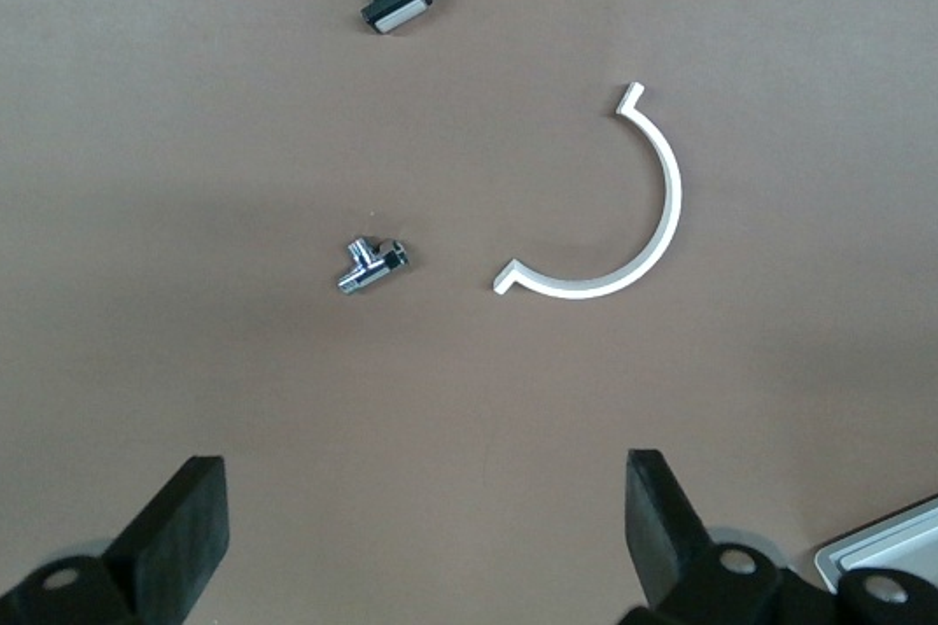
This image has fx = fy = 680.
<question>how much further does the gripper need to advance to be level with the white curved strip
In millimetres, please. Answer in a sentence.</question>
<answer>Along the tool axis, the white curved strip sits beyond the tool tip by 371 millimeters.</answer>
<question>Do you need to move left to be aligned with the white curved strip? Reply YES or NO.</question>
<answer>NO.</answer>
